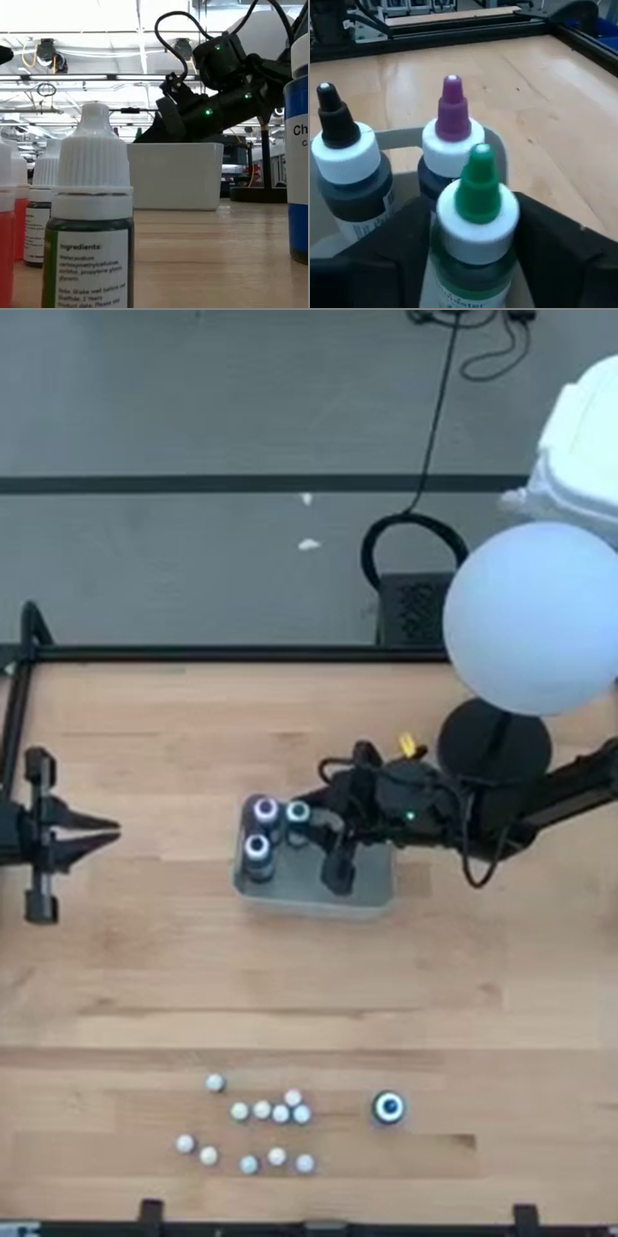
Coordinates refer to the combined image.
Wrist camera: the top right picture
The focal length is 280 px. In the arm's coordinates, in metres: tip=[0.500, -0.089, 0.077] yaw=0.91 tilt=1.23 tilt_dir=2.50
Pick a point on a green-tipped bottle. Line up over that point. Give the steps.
Green-tipped bottle: pixel (474, 223)
Spot straight below the gripper: (468, 297)
Gap right in the picture ~ 0.000 m
Gap up in the picture ~ -0.019 m (measured parallel to the ground, though from here the point appears above the landing spot)
Picture right, in the arm's axes = (cos(yaw), sin(yaw)) = (cos(0.91), sin(0.91)) = (0.614, 0.790)
Picture up, in the arm's axes = (-sin(yaw), cos(yaw)) = (-0.790, 0.614)
Move = gap right * picture right + gap up * picture up = 0.000 * (0.614, 0.790) + (-0.019) * (-0.790, 0.614) = (0.015, -0.012) m
Goal = tip + move = (0.500, -0.089) + (0.015, -0.012) = (0.515, -0.101) m
Length of the move = sqrt(0.015**2 + (-0.012)**2) = 0.019 m
Already lined up (within 0.02 m)? 0.019 < 0.02, so yes
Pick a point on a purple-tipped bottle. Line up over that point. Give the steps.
Purple-tipped bottle: pixel (449, 140)
Spot straight below the gripper: (468, 297)
Gap right in the picture ~ -0.008 m
Gap up in the picture ~ 0.020 m
Picture right, in the arm's axes = (cos(yaw), sin(yaw)) = (cos(0.91), sin(0.91)) = (0.614, 0.790)
Picture up, in the arm's axes = (-sin(yaw), cos(yaw)) = (-0.790, 0.614)
Move = gap right * picture right + gap up * picture up = -0.008 * (0.614, 0.790) + 0.020 * (-0.790, 0.614) = (-0.021, 0.006) m
Goal = tip + move = (0.500, -0.089) + (-0.021, 0.006) = (0.479, -0.083) m
Length of the move = sqrt((-0.021)**2 + 0.006**2) = 0.022 m
Already lined up (within 0.02 m)? 0.022 >= 0.02, so no
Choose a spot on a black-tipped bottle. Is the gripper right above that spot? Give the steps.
Black-tipped bottle: pixel (347, 171)
Spot straight below the gripper: (468, 297)
Gap right in the picture ~ -0.051 m
Gap up in the picture ~ 0.011 m
Picture right, in the arm's axes = (cos(yaw), sin(yaw)) = (cos(0.91), sin(0.91)) = (0.614, 0.790)
Picture up, in the arm's axes = (-sin(yaw), cos(yaw)) = (-0.790, 0.614)
Move = gap right * picture right + gap up * picture up = -0.051 * (0.614, 0.790) + 0.011 * (-0.790, 0.614) = (-0.040, -0.034) m
Goal = tip + move = (0.500, -0.089) + (-0.040, -0.034) = (0.460, -0.123) m
Length of the move = sqrt((-0.040)**2 + (-0.034)**2) = 0.052 m
Lined up (within 0.02 m)? 0.052 >= 0.02, so no
